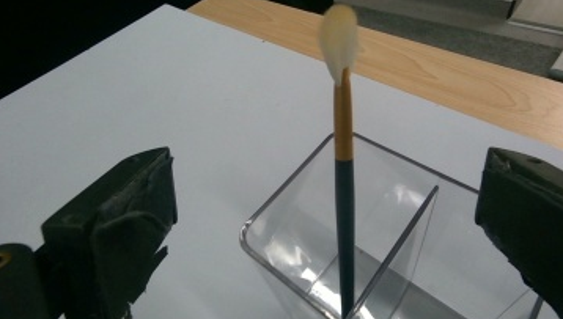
Query: Determine whether the paintbrush at pixel x=343, y=195 is positioned at a distance of less than 0.08 meters from the camera.
Result: no
Query: What is the true 3D distance from the paintbrush at pixel x=343, y=195 to pixel x=35, y=113? I need it in m. Number only.
Result: 0.367
Query: From the camera, how far is pixel x=202, y=102? I need it in m. Number only.
Result: 0.327
Query: What depth does the camera see pixel x=555, y=55 at? I need it in m. Number only.
Result: 1.205
Query: Next, the distance between pixel x=220, y=32 and pixel x=202, y=102. I need it in m. Number only.
Result: 0.123
Query: Pixel x=456, y=2 further away than pixel x=417, y=44?
Result: yes
